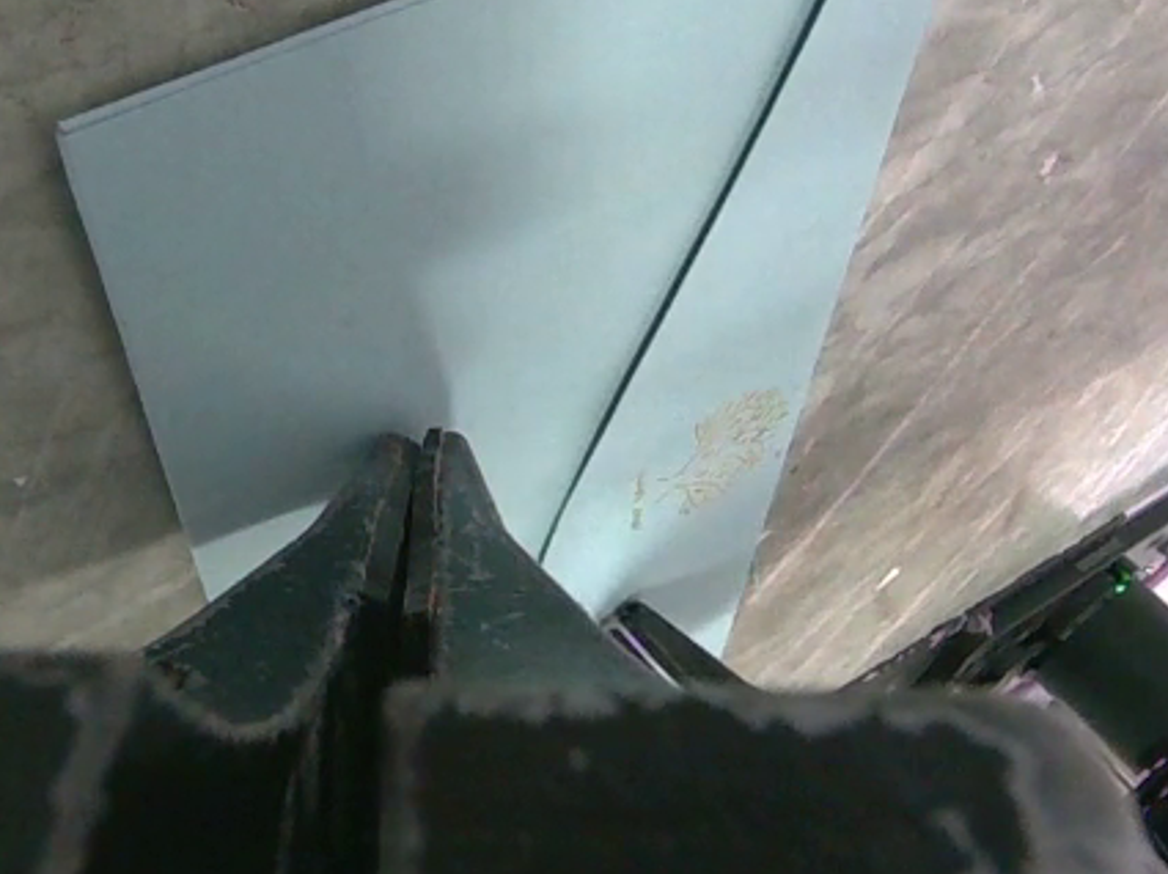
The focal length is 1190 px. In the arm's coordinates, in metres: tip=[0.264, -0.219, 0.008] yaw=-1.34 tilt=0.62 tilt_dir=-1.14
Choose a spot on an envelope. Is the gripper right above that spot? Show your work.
Envelope: at (482, 218)
Spot straight below the gripper: (405, 433)
Error right in the picture ≈ 0.010 m
Error up in the picture ≈ 0.033 m
Picture right, in the arm's axes = (cos(yaw), sin(yaw)) = (cos(-1.34), sin(-1.34)) = (0.229, -0.973)
Picture up, in the arm's axes = (-sin(yaw), cos(yaw)) = (0.973, 0.229)
Move = error right × picture right + error up × picture up = 0.010 × (0.229, -0.973) + 0.033 × (0.973, 0.229) = (0.034, -0.002) m
New position = tip + move = (0.264, -0.219) + (0.034, -0.002) = (0.298, -0.221) m
Distance to move = √(0.034² + (-0.002)²) = 0.034 m
Lined up (within 0.02 m)? 0.034 ≥ 0.02, so no
